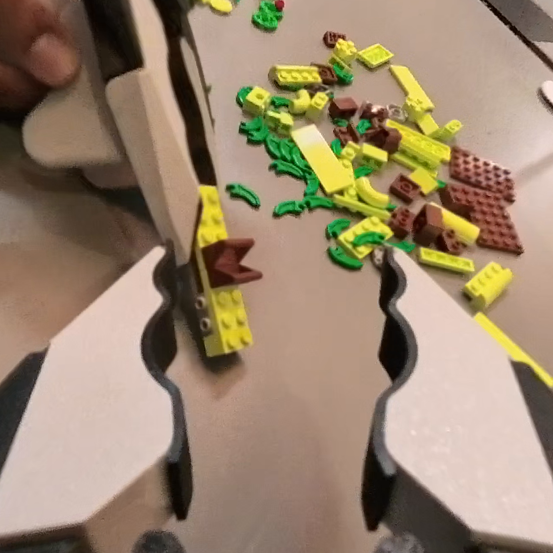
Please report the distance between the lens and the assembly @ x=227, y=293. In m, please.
about 0.179m
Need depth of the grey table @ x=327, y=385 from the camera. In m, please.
about 0.194m
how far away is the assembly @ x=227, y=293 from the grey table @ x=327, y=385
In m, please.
about 0.057m
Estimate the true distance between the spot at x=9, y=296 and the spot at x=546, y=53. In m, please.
about 0.557m
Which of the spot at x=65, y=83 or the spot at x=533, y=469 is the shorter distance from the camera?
the spot at x=533, y=469
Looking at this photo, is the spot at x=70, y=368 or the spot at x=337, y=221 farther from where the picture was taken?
the spot at x=337, y=221
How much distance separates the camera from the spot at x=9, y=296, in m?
about 0.174m
